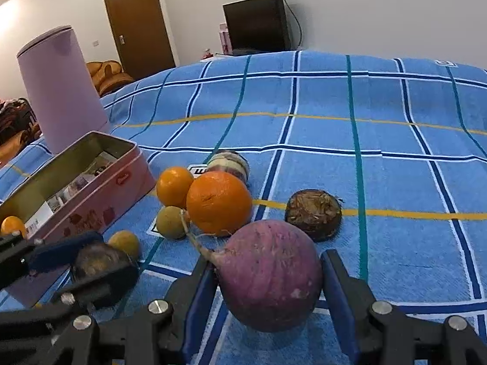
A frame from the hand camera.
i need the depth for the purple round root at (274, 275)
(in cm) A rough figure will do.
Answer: about 9 cm
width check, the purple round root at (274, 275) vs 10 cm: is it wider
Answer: no
